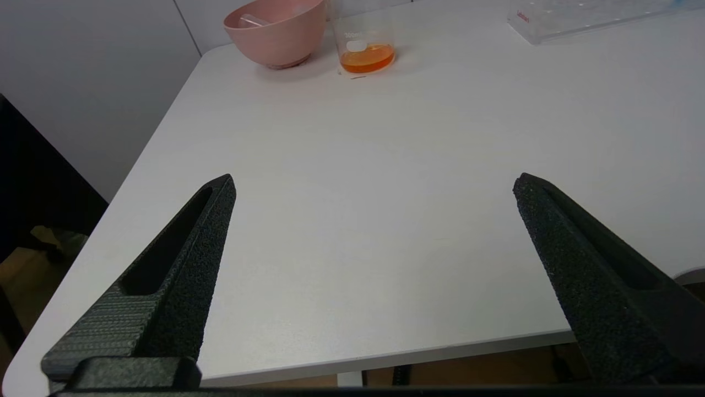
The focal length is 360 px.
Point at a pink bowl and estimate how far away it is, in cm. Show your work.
Pixel: (280, 43)
Edge pixels: (228, 34), (323, 34)
Size in pixels = 323 − 228 = 95 px
True size ≈ 12.8 cm
Distance from the camera = focal length × true size ÷ size in pixels = 360 × 12.8 ÷ 95 = 48.5 cm
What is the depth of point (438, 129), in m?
0.346
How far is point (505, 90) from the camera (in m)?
0.367
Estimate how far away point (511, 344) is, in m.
0.206
